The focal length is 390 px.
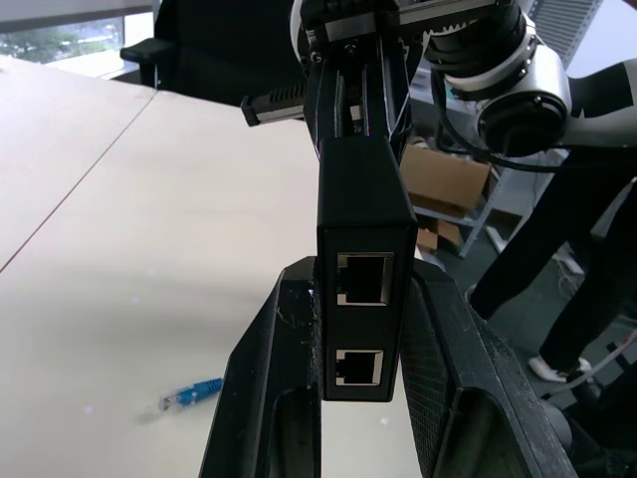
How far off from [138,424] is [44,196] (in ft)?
0.815

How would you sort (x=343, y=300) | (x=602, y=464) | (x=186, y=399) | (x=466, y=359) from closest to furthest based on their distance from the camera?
(x=466, y=359) → (x=343, y=300) → (x=186, y=399) → (x=602, y=464)

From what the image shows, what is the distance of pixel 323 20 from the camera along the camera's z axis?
134 millimetres

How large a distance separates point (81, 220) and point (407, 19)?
0.316 metres

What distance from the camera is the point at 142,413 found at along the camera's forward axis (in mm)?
220

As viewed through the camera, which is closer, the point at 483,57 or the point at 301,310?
the point at 301,310

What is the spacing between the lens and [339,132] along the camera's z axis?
4.68 inches

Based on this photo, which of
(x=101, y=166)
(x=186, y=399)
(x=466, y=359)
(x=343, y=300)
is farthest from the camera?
(x=101, y=166)

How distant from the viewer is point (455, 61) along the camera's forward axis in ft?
0.813

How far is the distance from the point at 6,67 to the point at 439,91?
1.989 feet

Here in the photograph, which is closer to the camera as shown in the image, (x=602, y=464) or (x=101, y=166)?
(x=602, y=464)

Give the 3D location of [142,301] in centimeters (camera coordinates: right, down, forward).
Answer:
(-12.9, 4.4, 28.7)

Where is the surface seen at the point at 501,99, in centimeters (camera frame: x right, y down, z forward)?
(12.1, -9.5, 25.8)

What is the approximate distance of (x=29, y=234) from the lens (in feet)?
1.019

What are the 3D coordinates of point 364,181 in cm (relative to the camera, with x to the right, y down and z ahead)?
(1.0, -1.3, 8.6)

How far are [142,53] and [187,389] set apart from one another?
33.46 inches

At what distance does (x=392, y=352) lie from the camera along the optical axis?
0.090 m

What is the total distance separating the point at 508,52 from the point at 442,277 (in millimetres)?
226

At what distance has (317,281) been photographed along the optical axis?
0.078 m

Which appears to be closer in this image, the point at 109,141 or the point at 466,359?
the point at 466,359

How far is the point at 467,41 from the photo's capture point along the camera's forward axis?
235 millimetres

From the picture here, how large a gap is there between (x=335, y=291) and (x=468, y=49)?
0.728ft

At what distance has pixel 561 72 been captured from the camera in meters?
0.263
